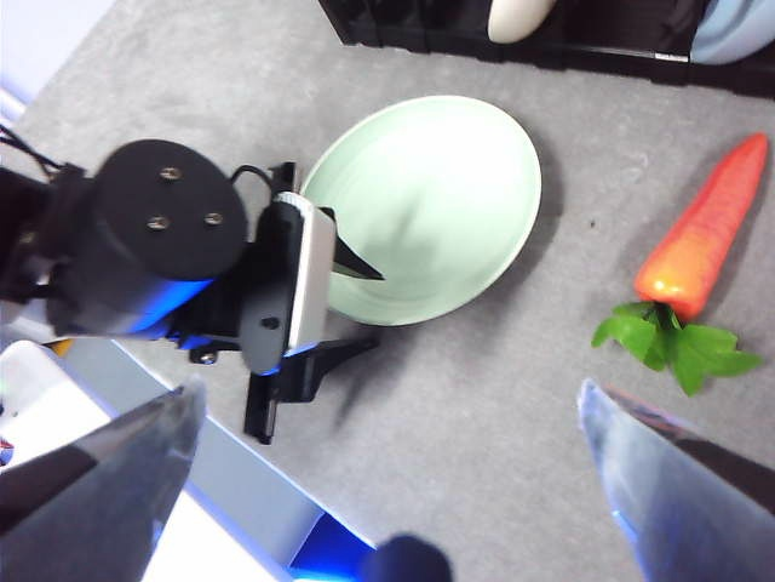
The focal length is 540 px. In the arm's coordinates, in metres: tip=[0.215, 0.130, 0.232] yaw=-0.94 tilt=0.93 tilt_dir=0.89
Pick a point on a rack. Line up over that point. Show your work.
Rack: at (412, 26)
Going straight down, the gripper lands at: (518, 517)
Error right in the image ≈ -0.048 m
Error up in the image ≈ 0.405 m
Image right, in the arm's axes = (cos(yaw), sin(yaw)) = (cos(-0.94), sin(-0.94)) = (0.590, -0.808)
Image up, in the arm's axes = (-sin(yaw), cos(yaw)) = (0.808, 0.590)
Move = error right · image right + error up · image up = -0.048 · (0.590, -0.808) + 0.405 · (0.808, 0.590) = (0.299, 0.278) m
New position = tip + move = (0.215, 0.130) + (0.299, 0.278) = (0.514, 0.408) m
Distance to move = √(0.299² + 0.278²) = 0.408 m
Lined up before the move (within 0.02 m)? 0.408 ≥ 0.02, so no
